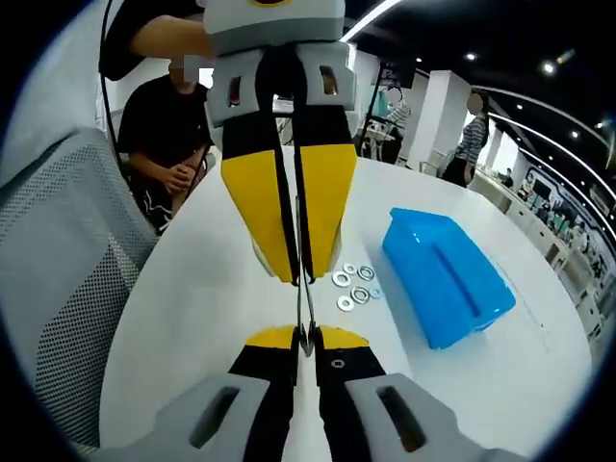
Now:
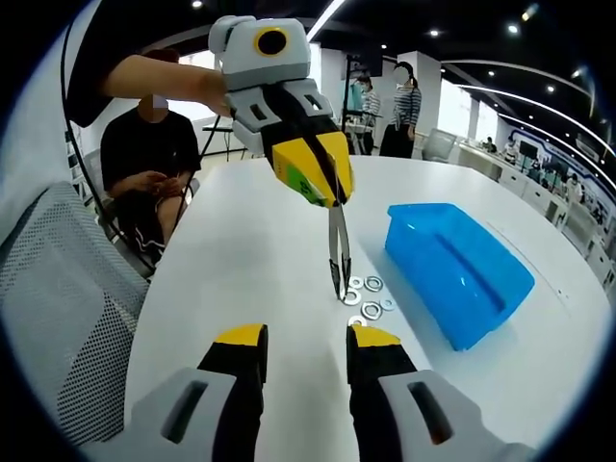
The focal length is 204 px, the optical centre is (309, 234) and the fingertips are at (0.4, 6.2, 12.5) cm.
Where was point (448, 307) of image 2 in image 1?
[429, 306]
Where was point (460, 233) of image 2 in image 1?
[454, 246]
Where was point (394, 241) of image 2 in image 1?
[391, 240]
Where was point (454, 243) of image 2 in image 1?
[446, 254]
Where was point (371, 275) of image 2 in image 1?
[364, 265]
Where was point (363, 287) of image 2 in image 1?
[356, 274]
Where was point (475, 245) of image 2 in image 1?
[466, 260]
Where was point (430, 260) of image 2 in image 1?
[420, 260]
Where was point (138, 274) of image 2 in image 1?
[148, 227]
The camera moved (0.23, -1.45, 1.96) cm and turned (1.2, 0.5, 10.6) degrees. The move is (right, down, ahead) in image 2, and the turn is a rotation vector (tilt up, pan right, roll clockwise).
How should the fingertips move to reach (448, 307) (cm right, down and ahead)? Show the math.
Same point in image 1: (429, 306)
Lens distortion: too large to triangulate
Estimated depth ≈ 13.4 cm
Right of the camera ≈ 11.7 cm
Down from the camera ≈ 6.1 cm
From the fingertips = (right, down, depth) − fingertips = (11.7, 6.1, 13.4) − (0.4, 6.2, 12.5) = (11.3, -0.1, 0.9) cm
Would the fingertips close on that exact spot? no
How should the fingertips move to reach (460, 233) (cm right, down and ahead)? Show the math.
Same point in image 1: (454, 246)
Lens distortion: too large to triangulate
Estimated depth ≈ 21.7 cm
Right of the camera ≈ 20.2 cm
Down from the camera ≈ -0.2 cm
From the fingertips = (right, down, depth) − fingertips = (20.2, -0.2, 21.7) − (0.4, 6.2, 12.5) = (19.8, -6.4, 9.2) cm
Would the fingertips close on that exact spot? no
